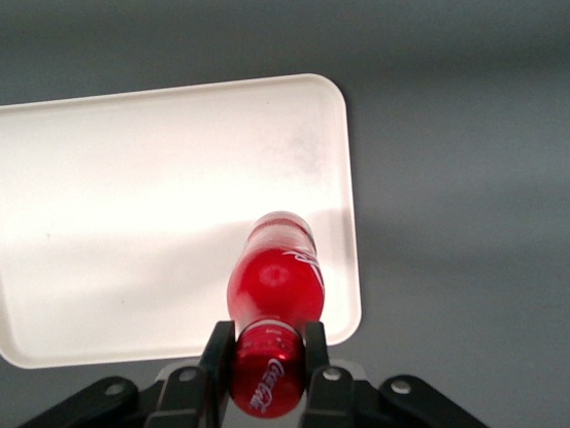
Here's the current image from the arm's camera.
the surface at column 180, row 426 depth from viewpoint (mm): 83
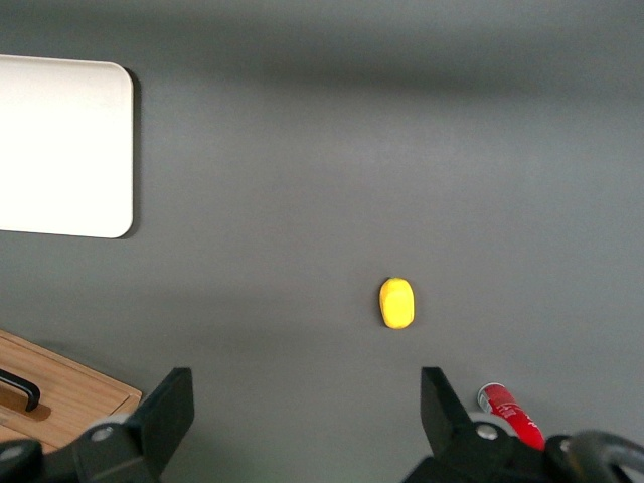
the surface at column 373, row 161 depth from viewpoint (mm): 597
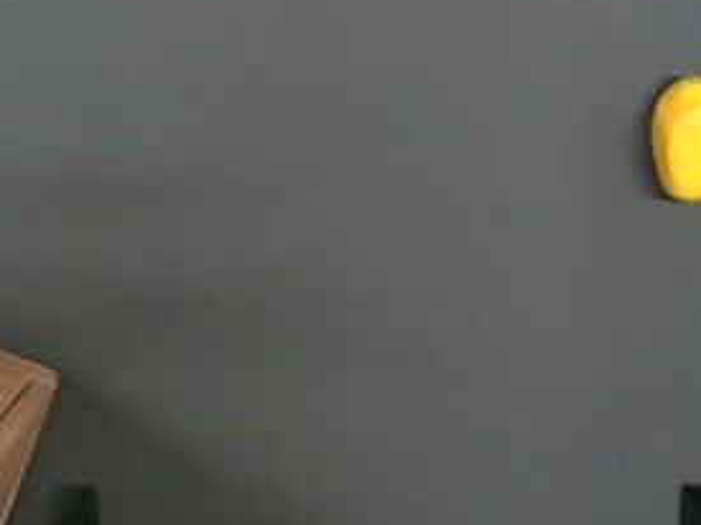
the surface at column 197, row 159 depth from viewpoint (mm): 640
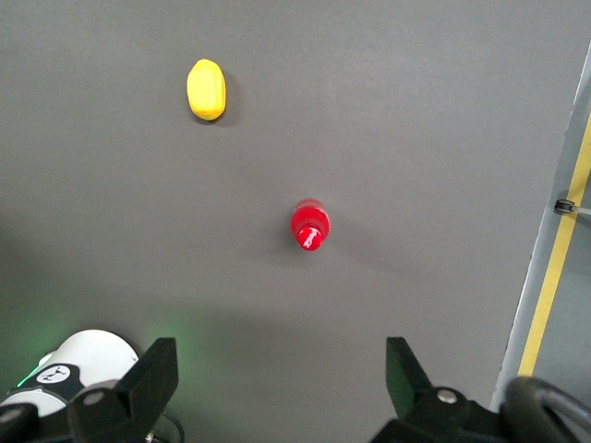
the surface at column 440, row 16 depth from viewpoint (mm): 516
